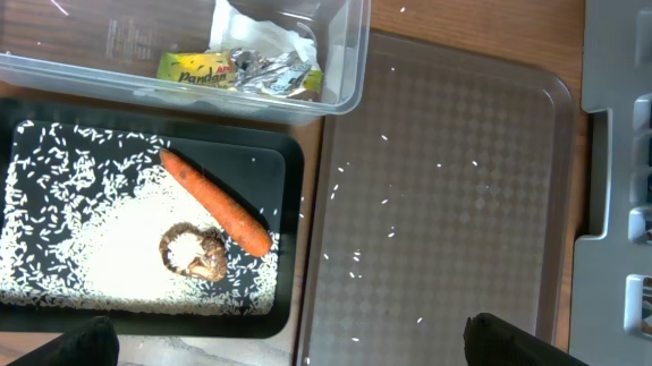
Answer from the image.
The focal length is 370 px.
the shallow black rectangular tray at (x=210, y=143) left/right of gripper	left
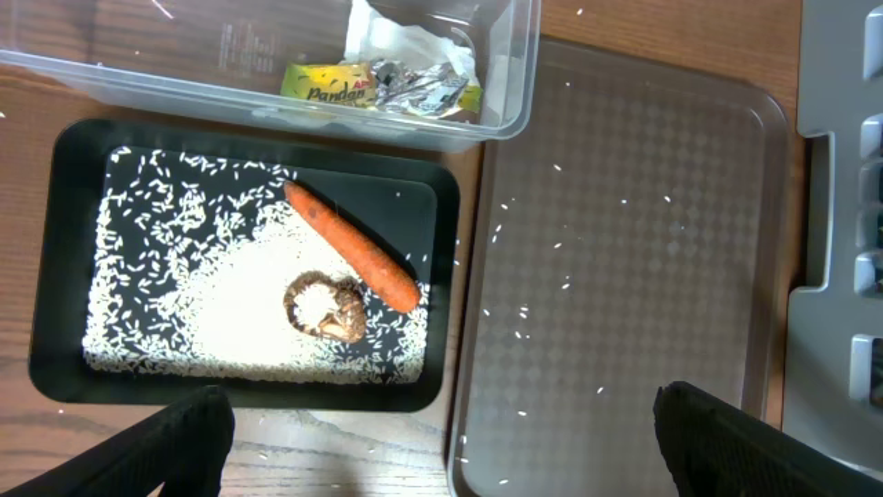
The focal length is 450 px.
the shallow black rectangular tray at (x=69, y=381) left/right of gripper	left
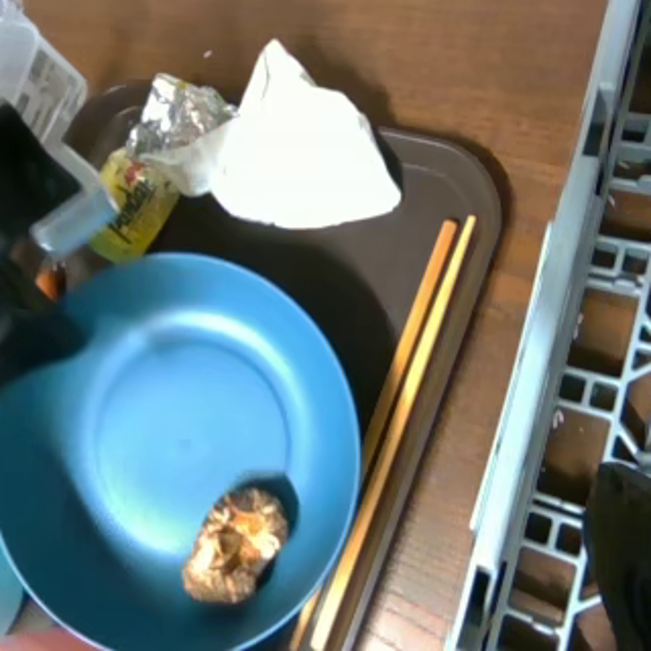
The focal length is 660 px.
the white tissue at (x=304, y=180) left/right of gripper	right
